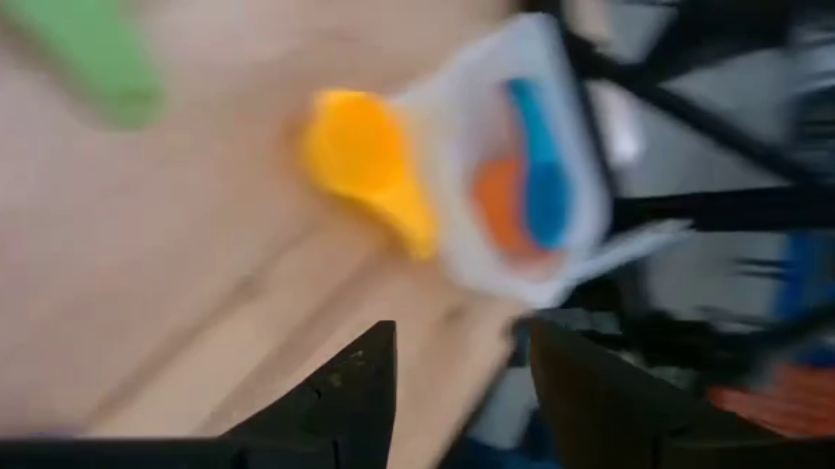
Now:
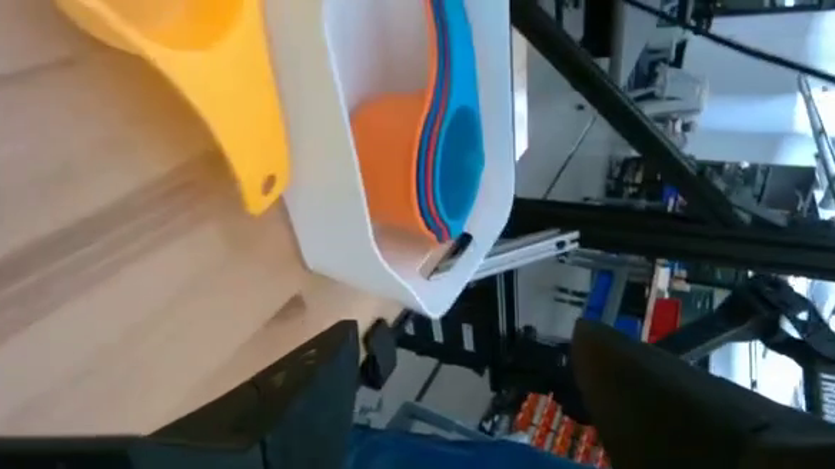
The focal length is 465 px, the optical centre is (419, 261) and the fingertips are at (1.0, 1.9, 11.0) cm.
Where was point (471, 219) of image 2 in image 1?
[566, 234]
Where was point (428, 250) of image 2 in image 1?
[541, 262]
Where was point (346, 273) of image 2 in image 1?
[483, 288]
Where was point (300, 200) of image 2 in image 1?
[449, 248]
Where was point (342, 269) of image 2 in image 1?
[483, 285]
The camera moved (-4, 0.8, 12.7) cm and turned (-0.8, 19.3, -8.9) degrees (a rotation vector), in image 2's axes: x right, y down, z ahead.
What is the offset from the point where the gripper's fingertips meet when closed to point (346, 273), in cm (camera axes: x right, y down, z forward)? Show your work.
Match in image 1: (483, 288)
Lens distortion: small
Corrected for the turn = (483, 288) rotated by (0.8, -19.3, 8.9) degrees = (321, 279)
Disparity in x = 321 - 346 = -25 px
Pixels from centre = 321 - 419 = -98 px
Depth = (focal length · move right - pixels from centre · move ahead) / disparity = (465 · (-4) - (-98) · 12.7) / (-25) = (-1860 - (-1244.6)) / (-25) = -615.4 / (-25) = 24.6 cm
Right of the camera = (x - centre x) · depth / focal length = (346 - 419) · 24.6 / 465 = -3.9 cm
Down from the camera = (y - centre y) · depth / focal length = (273 - 261) · 24.6 / 465 = 0.6 cm
Offset = (right, down, depth) - fingertips = (-3.9, 0.6, 24.6) - (1.0, 1.9, 11.0) = (-4.9, -1.3, 13.6) cm
Would closing now pinch that exact spot? no
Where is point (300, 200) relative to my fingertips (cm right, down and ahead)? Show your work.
Match in image 1: (449, 248)
Lens distortion: small
Corrected for the turn = (449, 248) rotated by (0.8, -19.3, 8.9) degrees = (292, 233)
Disparity in y = 233 - 200 = 33 px
Pixels from centre = 233 - 261 = -28 px
Depth = (focal length · move down - pixels from centre · move ahead) / disparity = (465 · 0.8 - (-28) · 12.7) / 33 = (372 - (-355.6)) / 33 = 727.6 / 33 = 22.0 cm
Right of the camera = (x - centre x) · depth / focal length = (300 - 419) · 22.0 / 465 = -5.6 cm
Down from the camera = (y - centre y) · depth / focal length = (200 - 261) · 22.0 / 465 = -2.9 cm
Offset = (right, down, depth) - fingertips = (-5.6, -2.9, 22.0) - (1.0, 1.9, 11.0) = (-6.6, -4.8, 11.0) cm
Would closing now pinch that exact spot? no
